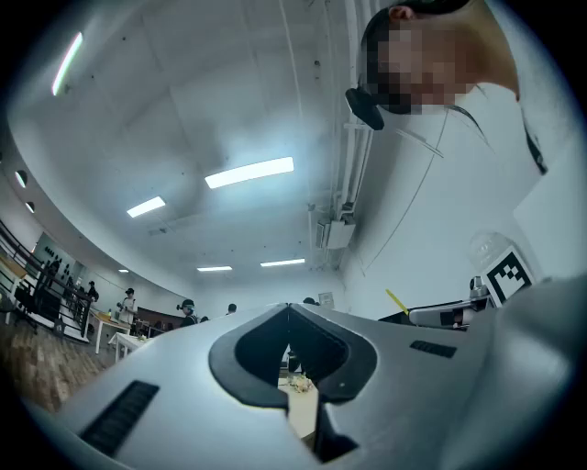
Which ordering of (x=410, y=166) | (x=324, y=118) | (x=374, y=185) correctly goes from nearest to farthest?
(x=410, y=166)
(x=324, y=118)
(x=374, y=185)

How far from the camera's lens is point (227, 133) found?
1.88 m

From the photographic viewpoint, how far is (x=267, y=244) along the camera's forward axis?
4.14 meters

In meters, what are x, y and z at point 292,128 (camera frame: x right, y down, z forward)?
(-0.020, -1.736, 1.942)

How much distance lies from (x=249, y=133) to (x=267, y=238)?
2.66 meters

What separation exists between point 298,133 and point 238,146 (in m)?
1.05

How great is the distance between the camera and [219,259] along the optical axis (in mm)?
4633

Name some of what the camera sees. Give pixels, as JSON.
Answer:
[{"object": "knife", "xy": [396, 300]}]

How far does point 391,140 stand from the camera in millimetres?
1493

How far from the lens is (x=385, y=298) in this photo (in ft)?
6.92

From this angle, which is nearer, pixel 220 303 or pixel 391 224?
pixel 391 224

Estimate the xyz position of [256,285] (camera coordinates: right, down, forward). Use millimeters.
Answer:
(-1428, 1941, 5077)

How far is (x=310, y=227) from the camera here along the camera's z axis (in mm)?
2864

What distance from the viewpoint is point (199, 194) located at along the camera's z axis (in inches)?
106.27

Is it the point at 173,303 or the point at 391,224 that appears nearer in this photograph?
the point at 391,224

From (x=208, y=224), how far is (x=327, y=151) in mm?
3150

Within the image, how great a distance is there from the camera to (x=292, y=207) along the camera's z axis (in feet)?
9.75

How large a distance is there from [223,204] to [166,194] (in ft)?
4.86
